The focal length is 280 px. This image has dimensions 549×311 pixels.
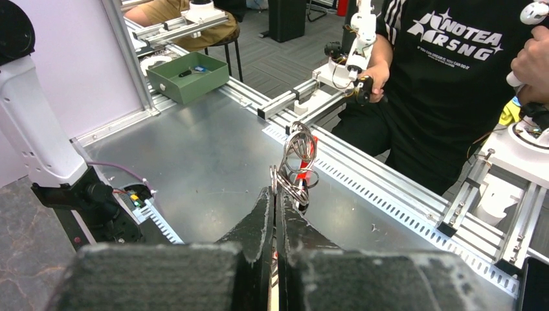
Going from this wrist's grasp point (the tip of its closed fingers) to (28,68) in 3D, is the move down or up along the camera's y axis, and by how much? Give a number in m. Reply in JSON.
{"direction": "up", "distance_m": 0.130}

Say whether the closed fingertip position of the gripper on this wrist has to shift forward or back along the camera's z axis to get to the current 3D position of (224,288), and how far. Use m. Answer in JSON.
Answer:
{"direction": "back", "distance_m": 0.118}

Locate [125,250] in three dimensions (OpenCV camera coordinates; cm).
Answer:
(-1.9, 1.1, 3.4)

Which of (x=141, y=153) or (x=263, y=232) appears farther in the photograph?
(x=141, y=153)

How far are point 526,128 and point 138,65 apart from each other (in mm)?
971

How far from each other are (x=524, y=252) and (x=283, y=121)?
1.957ft

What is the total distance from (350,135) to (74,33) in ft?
2.44

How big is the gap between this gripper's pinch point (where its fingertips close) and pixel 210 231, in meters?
0.45

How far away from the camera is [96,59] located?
2.241 feet

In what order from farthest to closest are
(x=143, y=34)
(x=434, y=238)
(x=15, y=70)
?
(x=143, y=34) > (x=434, y=238) > (x=15, y=70)

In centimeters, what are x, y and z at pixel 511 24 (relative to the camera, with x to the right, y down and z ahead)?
(49.0, -27.6, 58.3)

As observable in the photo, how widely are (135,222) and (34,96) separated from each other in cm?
29.0

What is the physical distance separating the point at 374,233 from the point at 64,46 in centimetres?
78.8

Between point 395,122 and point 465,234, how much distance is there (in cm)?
42.3

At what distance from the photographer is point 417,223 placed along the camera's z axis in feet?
1.89

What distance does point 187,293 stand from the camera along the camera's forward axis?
0.099ft

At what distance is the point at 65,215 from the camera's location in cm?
57.8

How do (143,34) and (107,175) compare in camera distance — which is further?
(143,34)

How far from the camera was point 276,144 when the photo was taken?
73.9cm

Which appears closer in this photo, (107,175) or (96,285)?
(96,285)

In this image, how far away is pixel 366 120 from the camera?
0.87 metres

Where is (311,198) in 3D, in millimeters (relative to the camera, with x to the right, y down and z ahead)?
(72, 93, 616)

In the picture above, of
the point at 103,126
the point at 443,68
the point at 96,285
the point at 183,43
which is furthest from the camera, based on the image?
the point at 183,43

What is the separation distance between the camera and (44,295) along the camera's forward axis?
0.46 meters

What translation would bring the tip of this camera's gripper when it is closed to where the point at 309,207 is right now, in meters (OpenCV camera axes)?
(0.066, 0.092, 0.450)

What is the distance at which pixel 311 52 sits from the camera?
115.97 inches

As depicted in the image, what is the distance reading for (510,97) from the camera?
0.71 meters
